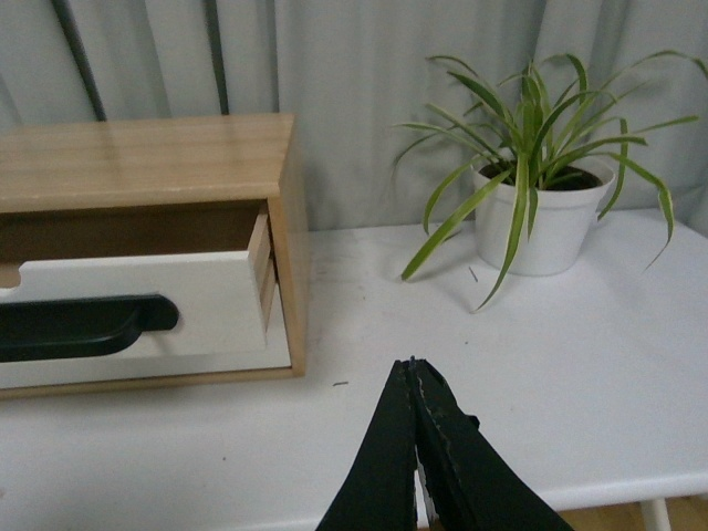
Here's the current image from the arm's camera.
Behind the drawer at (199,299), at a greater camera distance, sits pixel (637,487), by 6 centimetres.
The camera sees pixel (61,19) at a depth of 53 centimetres.
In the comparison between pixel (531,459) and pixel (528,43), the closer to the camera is pixel (531,459).
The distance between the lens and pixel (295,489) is 35 centimetres.
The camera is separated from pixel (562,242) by 55 centimetres.
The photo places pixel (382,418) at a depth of 8 centimetres.
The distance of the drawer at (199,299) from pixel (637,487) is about 36 centimetres.
